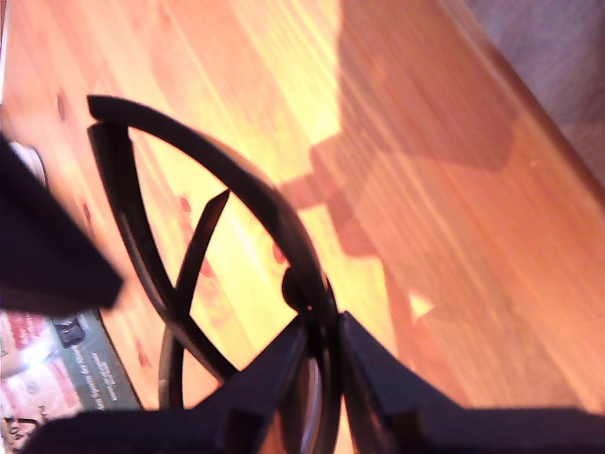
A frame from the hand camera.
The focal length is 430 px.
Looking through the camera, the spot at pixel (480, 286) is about 17.5 centimeters away.
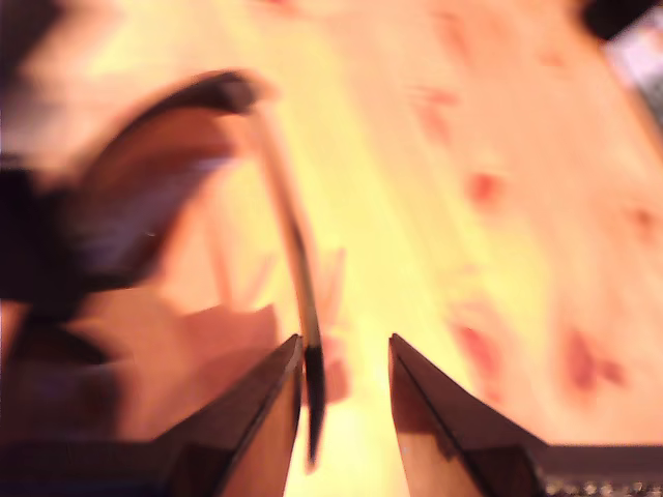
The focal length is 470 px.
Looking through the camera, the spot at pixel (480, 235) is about 30.6 centimeters away.
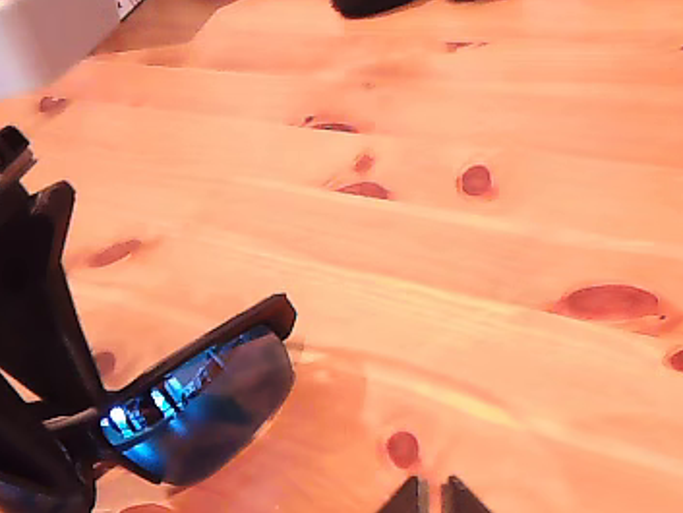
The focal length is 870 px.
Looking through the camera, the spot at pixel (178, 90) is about 59.9 centimeters away.
